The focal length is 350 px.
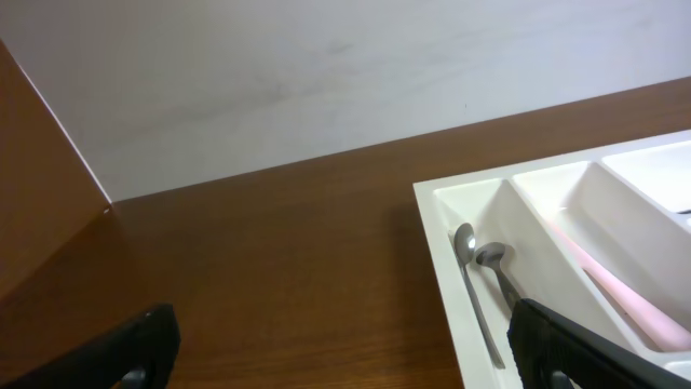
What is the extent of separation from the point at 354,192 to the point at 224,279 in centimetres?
20.5

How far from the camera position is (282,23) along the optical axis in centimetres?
53.4

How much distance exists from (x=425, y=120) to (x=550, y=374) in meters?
0.55

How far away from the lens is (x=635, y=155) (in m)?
0.33

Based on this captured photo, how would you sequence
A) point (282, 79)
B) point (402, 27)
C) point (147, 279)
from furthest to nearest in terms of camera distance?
point (282, 79) > point (402, 27) > point (147, 279)

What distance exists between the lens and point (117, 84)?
58.9cm

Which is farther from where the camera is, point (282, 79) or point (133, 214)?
point (133, 214)

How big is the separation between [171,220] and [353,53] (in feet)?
1.29

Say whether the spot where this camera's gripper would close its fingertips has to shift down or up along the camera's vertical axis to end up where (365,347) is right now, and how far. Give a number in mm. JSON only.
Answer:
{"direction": "down", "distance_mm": 88}

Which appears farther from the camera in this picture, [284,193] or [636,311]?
[284,193]

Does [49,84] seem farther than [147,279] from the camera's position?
Yes

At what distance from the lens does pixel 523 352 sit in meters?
0.09

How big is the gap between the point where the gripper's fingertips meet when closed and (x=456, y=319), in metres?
0.16

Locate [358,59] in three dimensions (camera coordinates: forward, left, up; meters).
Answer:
(0.554, -0.020, 0.214)

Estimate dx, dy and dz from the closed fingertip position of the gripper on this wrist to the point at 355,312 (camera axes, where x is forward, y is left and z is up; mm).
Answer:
(218, -9, -71)

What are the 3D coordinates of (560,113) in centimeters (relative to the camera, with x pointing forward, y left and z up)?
(54.5, -33.5, 12.8)

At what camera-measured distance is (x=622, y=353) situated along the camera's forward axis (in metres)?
0.06

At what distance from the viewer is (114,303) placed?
1.355 feet

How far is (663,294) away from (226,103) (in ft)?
1.97

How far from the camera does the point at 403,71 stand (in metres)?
0.56

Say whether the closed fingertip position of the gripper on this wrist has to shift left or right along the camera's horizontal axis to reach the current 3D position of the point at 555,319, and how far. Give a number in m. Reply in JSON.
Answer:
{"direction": "right", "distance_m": 0.048}

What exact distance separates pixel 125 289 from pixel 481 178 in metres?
0.44

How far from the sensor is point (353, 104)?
58.9 cm

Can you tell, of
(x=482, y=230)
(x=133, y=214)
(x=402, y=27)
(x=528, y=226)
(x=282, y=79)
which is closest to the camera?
(x=528, y=226)

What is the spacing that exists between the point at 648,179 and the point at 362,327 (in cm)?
31.1

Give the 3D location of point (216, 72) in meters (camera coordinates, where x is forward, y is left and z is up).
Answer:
(0.573, 0.213, 0.201)

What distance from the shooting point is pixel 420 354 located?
0.26 meters
